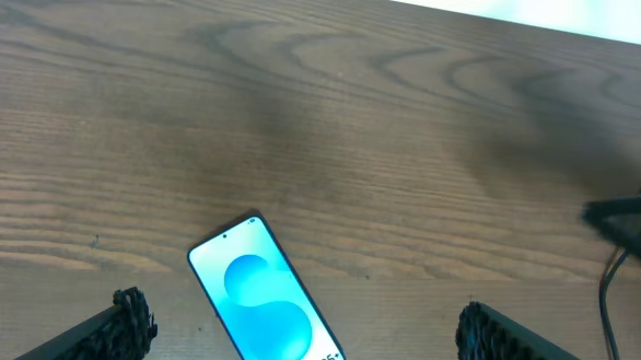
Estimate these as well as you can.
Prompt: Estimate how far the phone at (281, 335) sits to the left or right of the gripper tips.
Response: left 0.019 metres

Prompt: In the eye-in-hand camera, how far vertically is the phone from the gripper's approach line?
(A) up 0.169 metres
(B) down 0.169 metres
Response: (B) down 0.169 metres

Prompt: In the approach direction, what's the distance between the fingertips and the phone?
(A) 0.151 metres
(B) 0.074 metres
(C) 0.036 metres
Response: (A) 0.151 metres

